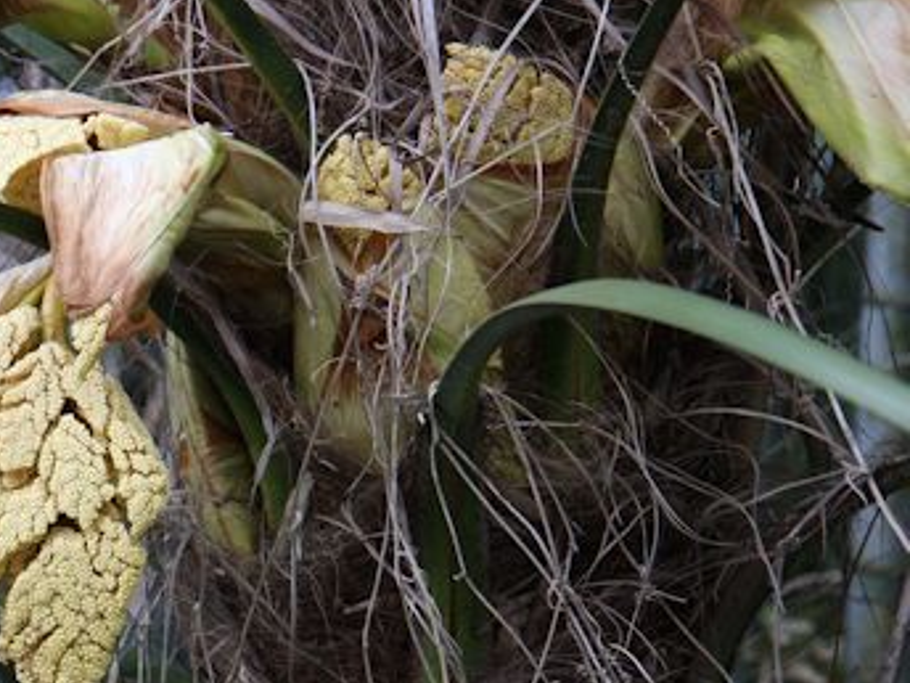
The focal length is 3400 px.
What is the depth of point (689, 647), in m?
1.611
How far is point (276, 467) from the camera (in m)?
1.541
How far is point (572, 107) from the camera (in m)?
1.548
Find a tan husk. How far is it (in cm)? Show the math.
Location: (125, 218)
Endpoints: (64, 303), (194, 128)
Apparent size = √((194 − 64)² + (303 − 128)²) = 218 px
Real size ≈ 8.9 cm
Distance from the camera = focal length × real size / apparent size = 3400 × 8.9 / 218 = 138.8 cm
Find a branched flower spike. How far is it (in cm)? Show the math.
Location: (56, 409)
Endpoints: (19, 679), (99, 117)
Apparent size = √((99 − 19)² + (679 − 117)²) = 568 px
Real size ≈ 23.0 cm
Distance from the camera = focal length × real size / apparent size = 3400 × 23.0 / 568 = 137.7 cm
